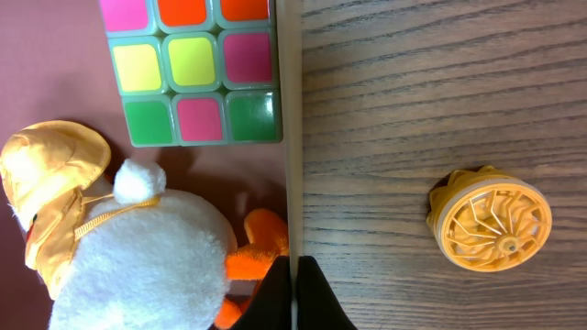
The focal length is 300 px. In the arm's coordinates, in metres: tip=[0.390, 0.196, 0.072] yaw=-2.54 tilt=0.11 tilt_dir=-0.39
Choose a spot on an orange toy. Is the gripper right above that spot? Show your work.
Orange toy: pixel (249, 261)
Spot straight below the gripper: (300, 179)
Gap right in the picture ≈ -0.022 m
Gap up in the picture ≈ -0.029 m
Picture right, in the arm's axes = (cos(yaw), sin(yaw)) = (cos(-2.54), sin(-2.54)) = (-0.824, -0.566)
Picture up, in the arm's axes = (-sin(yaw), cos(yaw)) = (0.566, -0.824)
Move = gap right · picture right + gap up · picture up = -0.022 · (-0.824, -0.566) + (-0.029) · (0.566, -0.824) = (0.002, 0.036) m
Target = tip + move = (0.390, 0.196) + (0.002, 0.036) = (0.392, 0.232) m
Length of the move = √(0.002² + 0.036²) = 0.036 m
Lined up (within 0.02 m)? 0.036 ≥ 0.02, so no
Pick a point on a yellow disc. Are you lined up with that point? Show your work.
Yellow disc: pixel (490, 216)
Spot straight below the gripper: (300, 179)
Gap right in the picture ≈ 0.091 m
Gap up in the picture ≈ -0.005 m
Picture right, in the arm's axes = (cos(yaw), sin(yaw)) = (cos(-2.54), sin(-2.54)) = (-0.824, -0.566)
Picture up, in the arm's axes = (-sin(yaw), cos(yaw)) = (0.566, -0.824)
Move = gap right · picture right + gap up · picture up = 0.091 · (-0.824, -0.566) + (-0.005) · (0.566, -0.824) = (-0.078, -0.047) m
Target = tip + move = (0.390, 0.196) + (-0.078, -0.047) = (0.312, 0.149) m
Length of the move = √((-0.078)² + (-0.047)²) = 0.091 m
Lined up (within 0.02 m)? 0.091 ≥ 0.02, so no
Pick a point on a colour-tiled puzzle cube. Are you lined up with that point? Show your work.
Colour-tiled puzzle cube: pixel (194, 46)
Spot straight below the gripper: (300, 179)
Gap right in the picture ≈ -0.036 m
Gap up in the picture ≈ 0.068 m
Picture right, in the arm's axes = (cos(yaw), sin(yaw)) = (cos(-2.54), sin(-2.54)) = (-0.824, -0.566)
Picture up, in the arm's axes = (-sin(yaw), cos(yaw)) = (0.566, -0.824)
Move = gap right · picture right + gap up · picture up = -0.036 · (-0.824, -0.566) + 0.068 · (0.566, -0.824) = (0.068, -0.036) m
Target = tip + move = (0.390, 0.196) + (0.068, -0.036) = (0.458, 0.160) m
Length of the move = √(0.068² + (-0.036)²) = 0.077 m
Lined up (within 0.02 m)? 0.077 ≥ 0.02, so no
